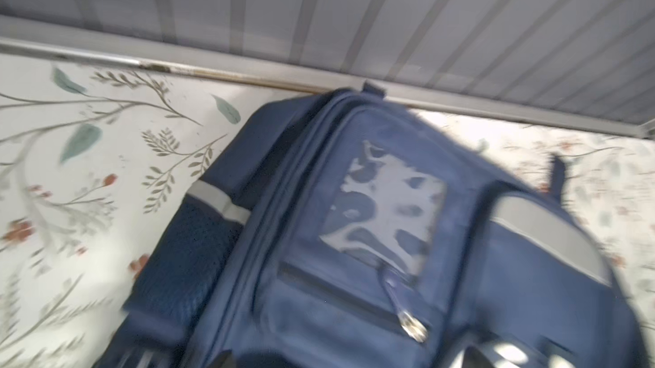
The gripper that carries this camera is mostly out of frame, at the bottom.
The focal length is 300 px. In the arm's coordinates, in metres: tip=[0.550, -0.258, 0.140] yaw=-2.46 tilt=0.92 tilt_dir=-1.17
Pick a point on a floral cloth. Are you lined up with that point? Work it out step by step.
Floral cloth: at (64, 152)
Spot straight below the gripper: (293, 351)
Offset right in the picture ≈ -0.151 m
Offset up in the picture ≈ 0.112 m
Picture right, in the arm's axes = (cos(yaw), sin(yaw)) = (cos(-2.46), sin(-2.46)) = (-0.777, -0.630)
Picture up, in the arm's axes = (-sin(yaw), cos(yaw)) = (0.630, -0.777)
Move = offset right * picture right + offset up * picture up = -0.151 * (-0.777, -0.630) + 0.112 * (0.630, -0.777) = (0.188, 0.008) m
New position = tip + move = (0.550, -0.258) + (0.188, 0.008) = (0.738, -0.250) m
Distance to move = sqrt(0.188^2 + 0.008^2) = 0.188 m
Lined up (within 0.02 m)? 0.188 >= 0.02, so no
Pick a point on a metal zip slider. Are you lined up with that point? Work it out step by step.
Metal zip slider: at (396, 287)
Spot straight below the gripper: (293, 351)
Offset right in the picture ≈ 0.063 m
Offset up in the picture ≈ 0.034 m
Picture right, in the arm's axes = (cos(yaw), sin(yaw)) = (cos(-2.46), sin(-2.46)) = (-0.777, -0.630)
Picture up, in the arm's axes = (-sin(yaw), cos(yaw)) = (0.630, -0.777)
Move = offset right * picture right + offset up * picture up = 0.063 * (-0.777, -0.630) + 0.034 * (0.630, -0.777) = (-0.028, -0.066) m
New position = tip + move = (0.550, -0.258) + (-0.028, -0.066) = (0.522, -0.324) m
Distance to move = sqrt((-0.028)^2 + (-0.066)^2) = 0.072 m
Lined up (within 0.02 m)? 0.072 >= 0.02, so no
